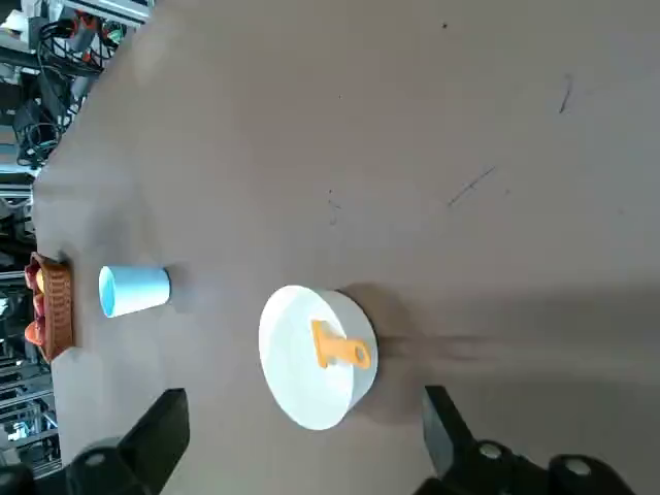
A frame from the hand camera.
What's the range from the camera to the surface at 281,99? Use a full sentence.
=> In camera coordinates, the surface at 281,99 has a depth of 0.398 metres.
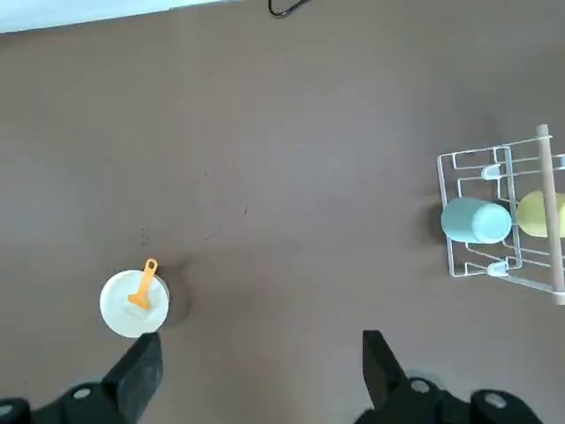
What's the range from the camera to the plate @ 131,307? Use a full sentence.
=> In camera coordinates, the plate @ 131,307 has a depth of 0.621 metres.
